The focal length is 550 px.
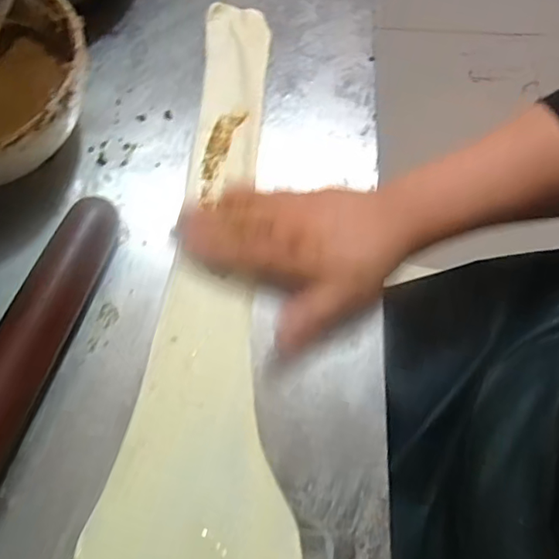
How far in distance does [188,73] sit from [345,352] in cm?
27.4

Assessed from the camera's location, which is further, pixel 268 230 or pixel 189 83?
pixel 189 83

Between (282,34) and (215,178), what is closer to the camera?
(215,178)

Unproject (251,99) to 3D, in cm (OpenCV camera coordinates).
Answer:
(-2.4, -15.3, 44.8)

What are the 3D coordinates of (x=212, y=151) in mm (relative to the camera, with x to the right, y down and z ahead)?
(-54, -104, 433)

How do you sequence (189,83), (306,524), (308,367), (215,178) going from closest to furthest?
1. (306,524)
2. (308,367)
3. (215,178)
4. (189,83)

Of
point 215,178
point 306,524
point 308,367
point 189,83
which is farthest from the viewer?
point 189,83

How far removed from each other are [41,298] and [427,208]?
0.260 m

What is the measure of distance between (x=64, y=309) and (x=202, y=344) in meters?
0.097

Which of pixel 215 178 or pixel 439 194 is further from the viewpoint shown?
pixel 215 178

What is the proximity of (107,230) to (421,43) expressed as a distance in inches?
58.23

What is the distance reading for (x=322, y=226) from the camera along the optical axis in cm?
35.7

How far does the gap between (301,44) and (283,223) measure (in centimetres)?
21.2

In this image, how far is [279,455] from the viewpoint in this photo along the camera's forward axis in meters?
0.359

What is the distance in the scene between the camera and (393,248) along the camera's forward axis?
35.0 centimetres

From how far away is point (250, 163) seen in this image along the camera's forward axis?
42.6 centimetres

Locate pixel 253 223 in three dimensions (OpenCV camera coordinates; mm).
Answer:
(-17, -39, 367)

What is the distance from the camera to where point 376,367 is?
38.0 cm

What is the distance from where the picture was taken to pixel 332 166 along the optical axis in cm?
42.9

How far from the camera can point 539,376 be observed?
0.357 m

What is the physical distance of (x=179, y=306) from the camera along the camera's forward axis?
0.385 meters

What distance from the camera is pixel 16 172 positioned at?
1.297 feet

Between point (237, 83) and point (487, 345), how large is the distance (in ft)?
0.955
